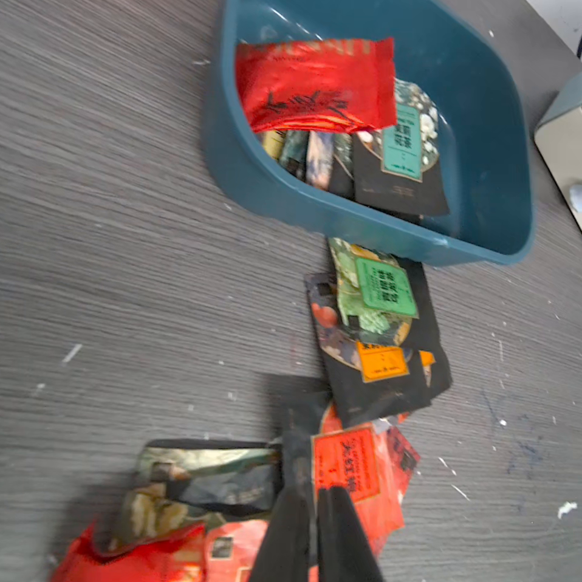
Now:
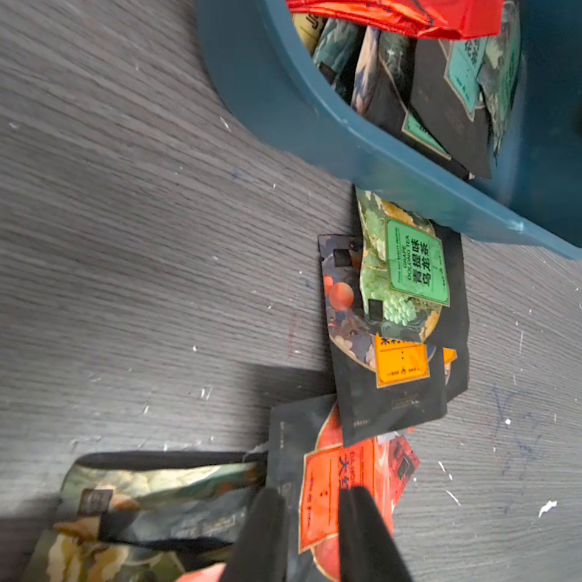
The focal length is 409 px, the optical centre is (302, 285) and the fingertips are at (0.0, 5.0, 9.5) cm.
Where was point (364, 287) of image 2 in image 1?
[342, 307]
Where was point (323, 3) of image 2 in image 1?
[282, 123]
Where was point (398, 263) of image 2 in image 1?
[368, 288]
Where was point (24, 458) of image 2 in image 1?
[113, 441]
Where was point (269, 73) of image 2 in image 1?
[251, 172]
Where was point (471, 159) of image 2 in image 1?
[422, 208]
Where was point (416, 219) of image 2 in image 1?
[380, 255]
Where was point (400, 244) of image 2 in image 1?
[368, 274]
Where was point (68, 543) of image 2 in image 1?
[145, 499]
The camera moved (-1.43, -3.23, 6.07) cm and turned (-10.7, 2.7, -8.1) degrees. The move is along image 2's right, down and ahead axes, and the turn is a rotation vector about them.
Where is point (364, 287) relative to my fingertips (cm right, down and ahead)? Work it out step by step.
Match in image 1: (342, 307)
Lens distortion: small
Corrected for the turn = (342, 307) rotated by (10.7, -2.7, 8.1) degrees = (325, 235)
Parallax in y = 235 - 287 = -52 px
Pixels from centre = 235 - 285 = -50 px
Depth = (focal length * move down - pixels from centre * move ahead) / parallax = (409 * (-3.23) - (-50) * 6.07) / (-52) = (-1321.07 - (-303.5)) / (-52) = -1017.57 / (-52) = 19.6 cm
Right of the camera = (x - centre x) * depth / focal length = (364 - 302) * 19.6 / 409 = 3.0 cm
Down from the camera = (y - centre y) * depth / focal length = (287 - 285) * 19.6 / 409 = 0.1 cm
From the fingertips = (right, down, depth) - fingertips = (3.0, 0.1, 19.6) - (0.0, 5.0, 9.5) = (3.0, -4.9, 10.1) cm
Between the fingers? no
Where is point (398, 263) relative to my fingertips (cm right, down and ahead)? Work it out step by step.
Match in image 1: (368, 288)
Lens distortion: small
Corrected for the turn = (368, 288) rotated by (10.7, -2.7, 8.1) degrees = (354, 219)
Parallax in x = 354 - 398 = -44 px
Pixels from centre = 354 - 302 = 52 px
Depth = (focal length * move right - pixels from centre * move ahead) / parallax = (409 * (-1.43) - 52 * 6.07) / (-44) = (-584.87 - 315.64) / (-44) = -900.51 / (-44) = 20.5 cm
Right of the camera = (x - centre x) * depth / focal length = (398 - 302) * 20.5 / 409 = 4.8 cm
Down from the camera = (y - centre y) * depth / focal length = (263 - 285) * 20.5 / 409 = -1.1 cm
From the fingertips = (right, down, depth) - fingertips = (4.8, -1.1, 20.5) - (0.0, 5.0, 9.5) = (4.8, -6.1, 11.0) cm
Between the fingers? no
